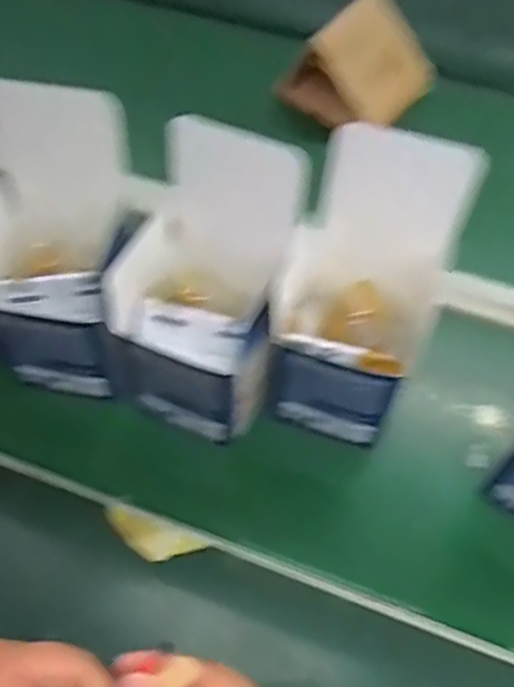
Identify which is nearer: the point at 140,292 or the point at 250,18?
the point at 140,292

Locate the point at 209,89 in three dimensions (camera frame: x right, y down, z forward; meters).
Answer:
(-0.097, -0.492, 1.448)

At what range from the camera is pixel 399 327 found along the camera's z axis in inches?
17.29

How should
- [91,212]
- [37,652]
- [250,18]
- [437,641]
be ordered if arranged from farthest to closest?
[250,18], [91,212], [437,641], [37,652]

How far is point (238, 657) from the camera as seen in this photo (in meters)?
0.38

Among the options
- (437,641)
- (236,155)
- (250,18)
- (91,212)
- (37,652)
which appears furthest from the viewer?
(250,18)

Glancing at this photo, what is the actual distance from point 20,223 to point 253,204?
157 mm

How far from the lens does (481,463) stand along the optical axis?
48.0cm

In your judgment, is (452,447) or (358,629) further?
(452,447)

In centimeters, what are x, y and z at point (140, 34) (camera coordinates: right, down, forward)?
(-21.5, -54.6, 132.5)

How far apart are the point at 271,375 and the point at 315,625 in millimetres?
166

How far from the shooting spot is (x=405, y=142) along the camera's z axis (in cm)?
39.6

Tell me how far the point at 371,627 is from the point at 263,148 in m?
0.29

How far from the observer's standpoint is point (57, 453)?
519 millimetres

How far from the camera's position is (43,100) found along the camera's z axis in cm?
42.4

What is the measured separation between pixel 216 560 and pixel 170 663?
0.11 m

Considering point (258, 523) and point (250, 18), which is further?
point (250, 18)

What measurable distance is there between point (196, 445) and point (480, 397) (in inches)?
8.49

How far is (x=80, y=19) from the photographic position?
49.33 inches

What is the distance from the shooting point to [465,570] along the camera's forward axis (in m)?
0.47

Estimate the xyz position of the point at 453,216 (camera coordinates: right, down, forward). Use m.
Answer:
(0.114, -0.070, 0.411)

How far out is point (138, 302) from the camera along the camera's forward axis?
43.0cm

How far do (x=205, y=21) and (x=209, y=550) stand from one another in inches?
46.80
